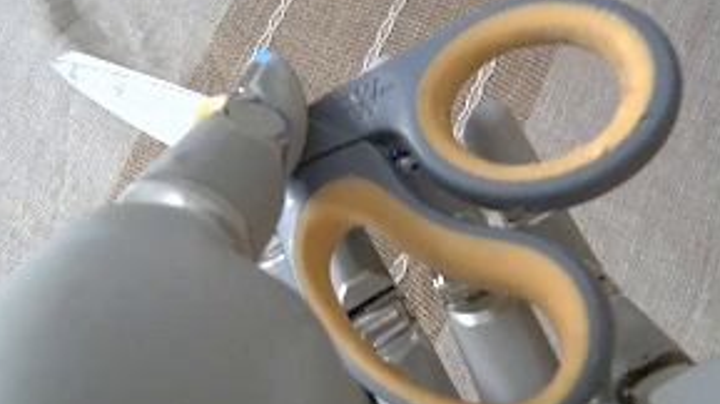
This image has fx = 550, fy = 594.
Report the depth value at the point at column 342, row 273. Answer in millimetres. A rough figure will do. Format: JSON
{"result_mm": 110}
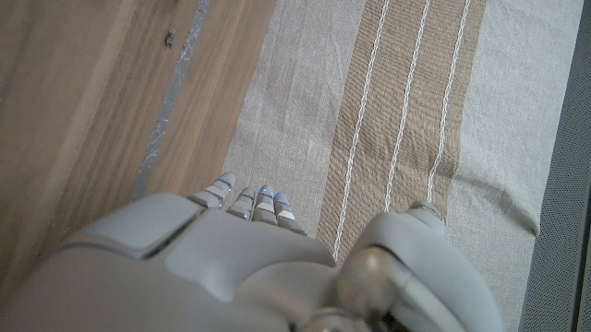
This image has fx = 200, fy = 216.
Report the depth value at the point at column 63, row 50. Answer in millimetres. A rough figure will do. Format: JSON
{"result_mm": 114}
